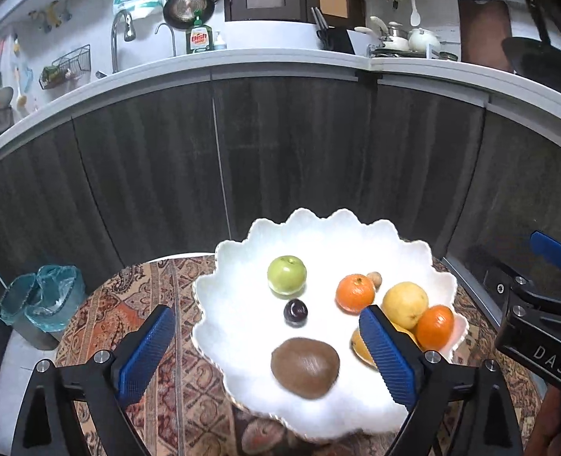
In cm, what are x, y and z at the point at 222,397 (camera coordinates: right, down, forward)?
(-5.4, 16.3, 18.5)

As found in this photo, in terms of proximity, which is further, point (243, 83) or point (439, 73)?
point (243, 83)

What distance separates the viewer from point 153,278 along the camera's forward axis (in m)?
0.312

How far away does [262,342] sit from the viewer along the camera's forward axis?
23.3 centimetres

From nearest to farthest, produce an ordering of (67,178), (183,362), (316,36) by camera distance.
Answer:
(183,362)
(67,178)
(316,36)

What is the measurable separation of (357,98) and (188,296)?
25.77 inches

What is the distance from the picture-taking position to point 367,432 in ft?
0.383

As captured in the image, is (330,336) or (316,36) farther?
(316,36)

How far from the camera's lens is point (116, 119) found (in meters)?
0.463

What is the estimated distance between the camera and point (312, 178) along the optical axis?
2.325 feet

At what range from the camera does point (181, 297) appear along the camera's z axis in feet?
0.947

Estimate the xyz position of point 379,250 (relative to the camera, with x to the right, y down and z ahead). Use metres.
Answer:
(0.135, 0.029, 0.308)

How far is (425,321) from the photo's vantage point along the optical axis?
18.6cm

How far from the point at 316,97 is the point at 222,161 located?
0.307 m

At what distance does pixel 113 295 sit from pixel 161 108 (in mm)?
454

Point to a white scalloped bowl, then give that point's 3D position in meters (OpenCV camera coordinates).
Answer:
(231, 255), at (-0.058, 0.033, 0.277)

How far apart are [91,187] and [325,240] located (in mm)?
654

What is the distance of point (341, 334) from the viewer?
0.793ft
